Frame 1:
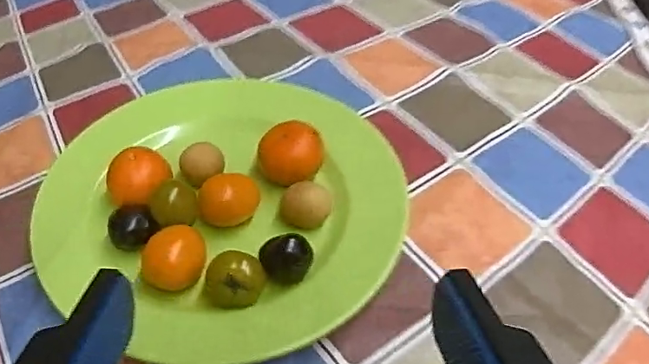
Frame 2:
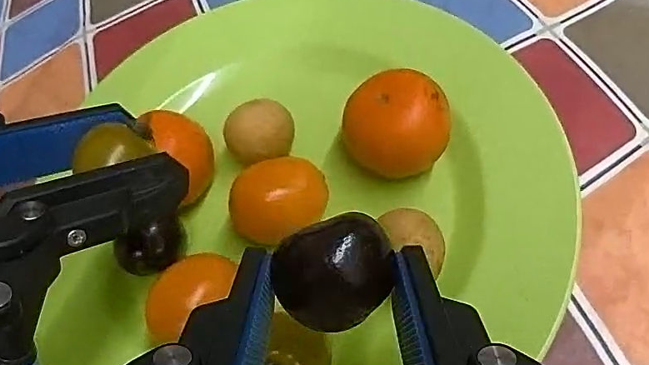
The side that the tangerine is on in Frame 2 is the left.
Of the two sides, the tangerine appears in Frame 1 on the left.
